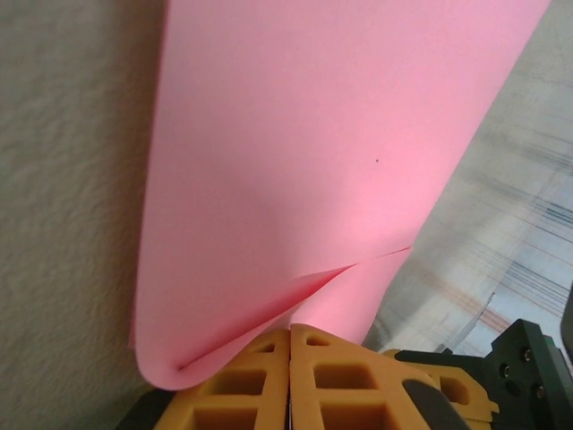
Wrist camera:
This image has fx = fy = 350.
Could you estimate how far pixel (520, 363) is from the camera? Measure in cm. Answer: 14.5 centimeters
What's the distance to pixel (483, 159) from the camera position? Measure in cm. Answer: 15.0 centimeters
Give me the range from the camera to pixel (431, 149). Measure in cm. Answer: 10.4 centimeters
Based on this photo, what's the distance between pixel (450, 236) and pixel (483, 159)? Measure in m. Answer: 0.046 meters
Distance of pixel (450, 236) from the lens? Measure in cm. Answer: 17.9 centimeters
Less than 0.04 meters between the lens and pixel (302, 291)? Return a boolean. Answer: false
